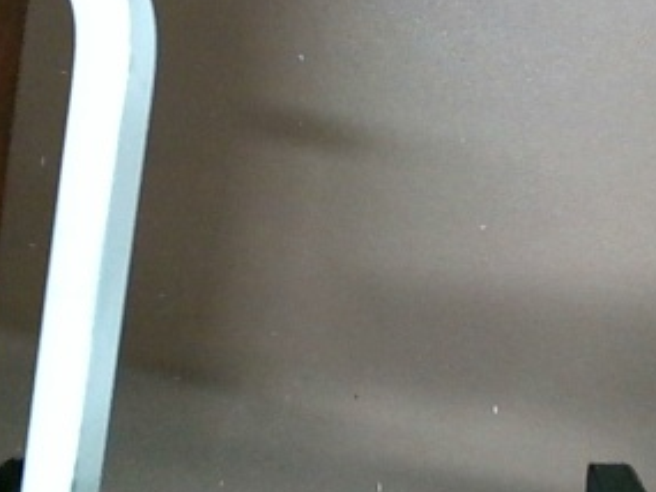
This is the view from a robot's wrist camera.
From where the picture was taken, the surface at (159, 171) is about 272 mm away.
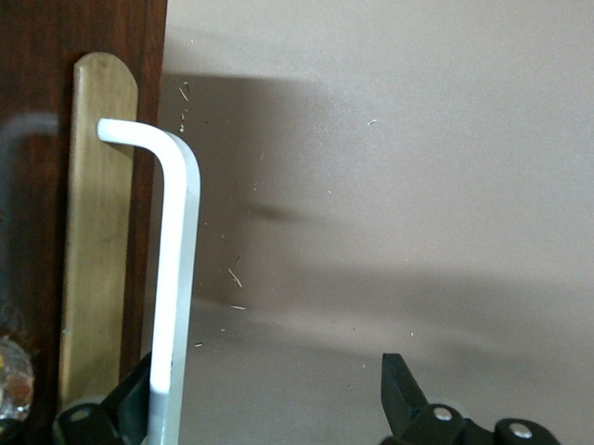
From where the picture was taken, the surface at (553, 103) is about 223 mm away.
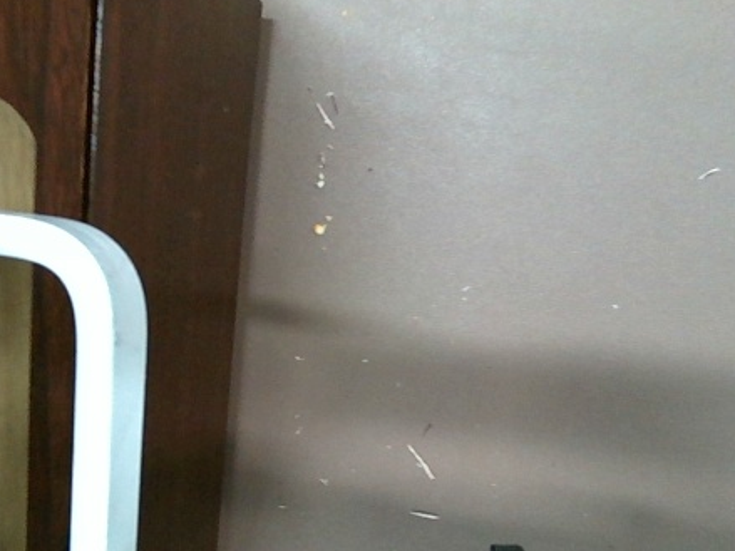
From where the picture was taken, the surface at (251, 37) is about 249 mm away.
